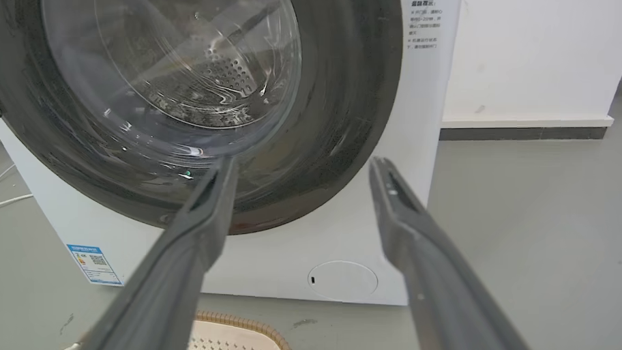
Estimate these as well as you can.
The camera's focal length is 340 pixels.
Operator: Between point <567, 223> and point <329, 3>, which is nearer the lens?
Robot: point <329, 3>
Operator: What's the distance from my viewpoint to point <387, 146>?
Robot: ~0.409 m
Operator: dist point <269, 56> to point <567, 223>?
Robot: ~0.753 m
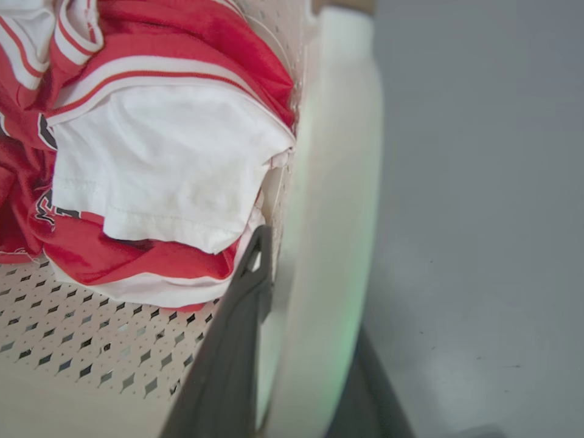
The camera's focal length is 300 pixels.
Operator: Between point <168, 103> and point <101, 300>, which is nearer the lens?
Robot: point <168, 103>
Operator: What's the distance from my viewpoint to point <142, 178>?
Robot: ~0.162 m
Operator: dist point <137, 286> to point <169, 269>?
Robot: ~0.026 m
